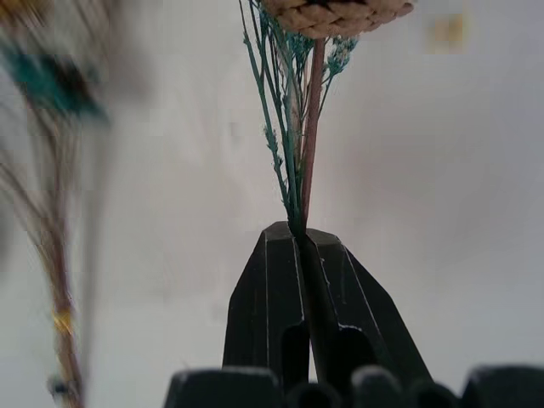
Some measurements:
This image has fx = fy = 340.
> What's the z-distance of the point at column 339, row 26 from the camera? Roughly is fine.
About 8 centimeters.
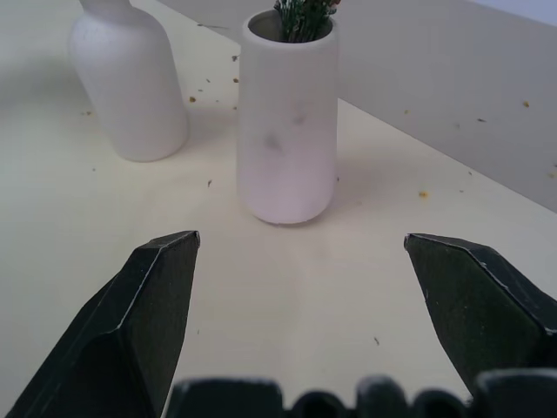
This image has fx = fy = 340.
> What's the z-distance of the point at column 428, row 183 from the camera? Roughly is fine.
About 31 centimeters.
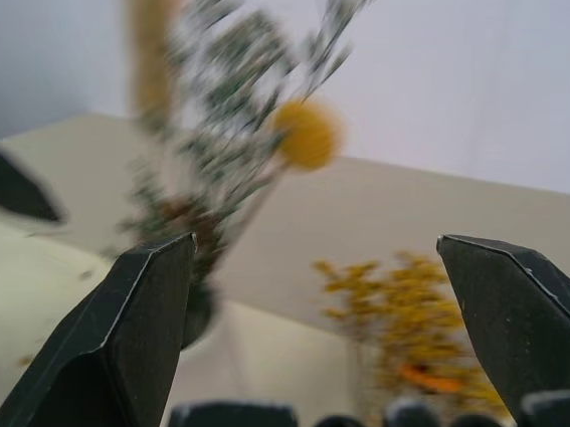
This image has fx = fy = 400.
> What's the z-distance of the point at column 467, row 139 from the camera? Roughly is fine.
About 58 centimeters.
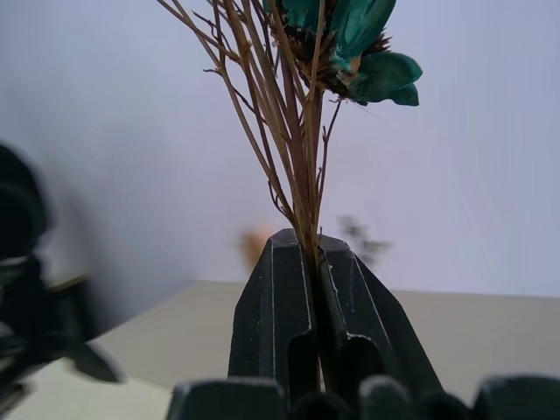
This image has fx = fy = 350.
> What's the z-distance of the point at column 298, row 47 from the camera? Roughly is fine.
About 9 centimeters.
